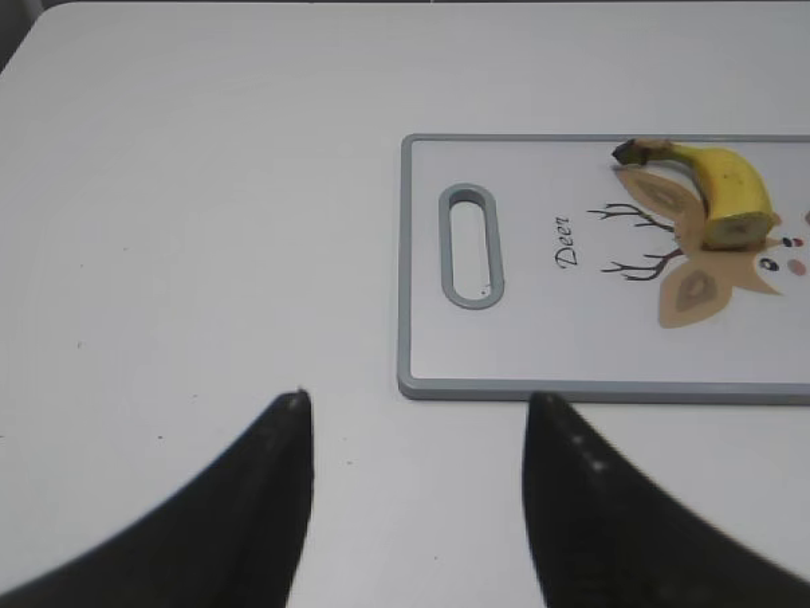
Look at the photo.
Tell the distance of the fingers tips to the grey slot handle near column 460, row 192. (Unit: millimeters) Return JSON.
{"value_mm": 366}

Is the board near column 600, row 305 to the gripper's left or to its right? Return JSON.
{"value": "right"}

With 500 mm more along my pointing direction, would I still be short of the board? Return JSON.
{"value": false}

